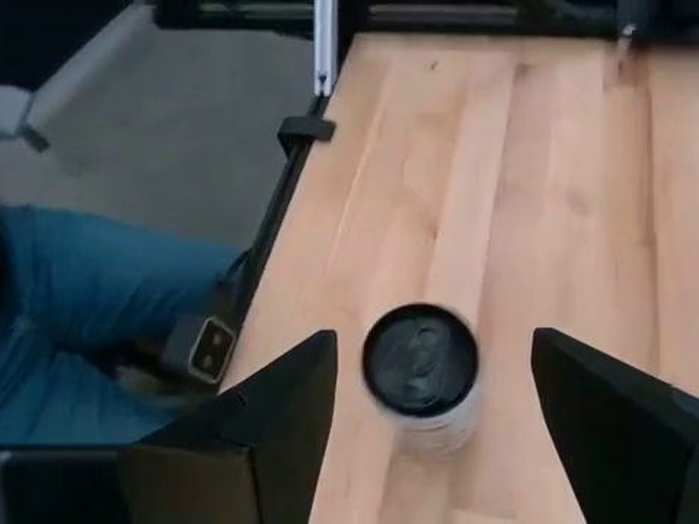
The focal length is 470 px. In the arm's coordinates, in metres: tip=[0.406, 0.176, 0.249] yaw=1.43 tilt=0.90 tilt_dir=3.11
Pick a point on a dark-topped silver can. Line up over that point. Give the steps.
Dark-topped silver can: at (421, 379)
Spot straight below the gripper: (462, 477)
Offset right in the picture ≈ -0.014 m
Offset up in the picture ≈ 0.024 m
Picture right, in the arm's axes = (cos(yaw), sin(yaw)) = (cos(1.43), sin(1.43)) = (0.140, 0.990)
Picture up, in the arm's axes = (-sin(yaw), cos(yaw)) = (-0.990, 0.140)
Move = offset right * picture right + offset up * picture up = -0.014 * (0.140, 0.990) + 0.024 * (-0.990, 0.140) = (-0.026, -0.011) m
Goal = tip + move = (0.406, 0.176) + (-0.026, -0.011) = (0.380, 0.165) m
Length of the move = sqrt((-0.026)^2 + (-0.011)^2) = 0.028 m
Lined up already (within 0.02 m)? 0.028 >= 0.02, so no
